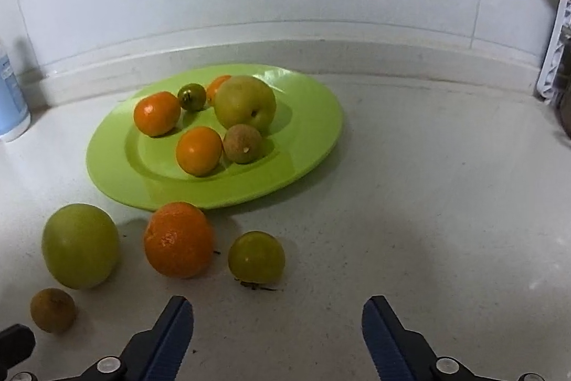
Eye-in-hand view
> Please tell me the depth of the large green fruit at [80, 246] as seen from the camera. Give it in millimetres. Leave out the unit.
148
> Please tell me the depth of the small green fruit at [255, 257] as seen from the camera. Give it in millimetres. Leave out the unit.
162
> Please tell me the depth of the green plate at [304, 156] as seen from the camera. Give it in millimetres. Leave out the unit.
221
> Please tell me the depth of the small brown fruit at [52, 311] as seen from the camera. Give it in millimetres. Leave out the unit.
142
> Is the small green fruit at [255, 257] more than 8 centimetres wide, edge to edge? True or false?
False.
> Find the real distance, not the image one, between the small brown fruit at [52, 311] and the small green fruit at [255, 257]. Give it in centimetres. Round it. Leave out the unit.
12
